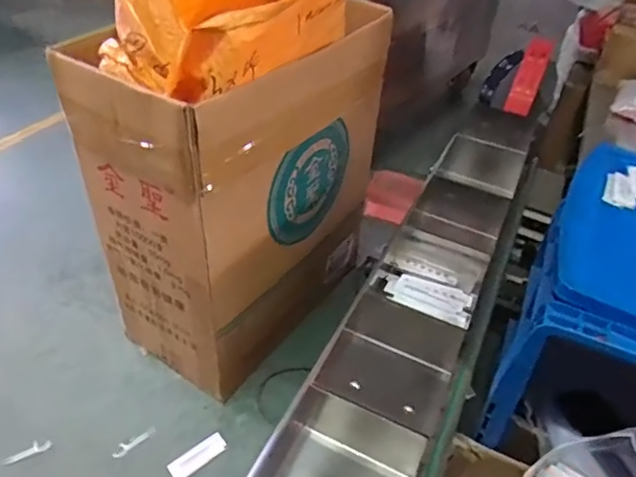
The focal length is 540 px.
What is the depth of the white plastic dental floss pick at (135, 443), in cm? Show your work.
Edges: (112, 457), (154, 427)
Actual span ≈ 8.4 cm
Apparent span = √((154 − 112)² + (457 − 427)²) = 52 px
Distance = focal length × actual span ÷ apparent span = 540 × 8.4 ÷ 52 = 87.2 cm
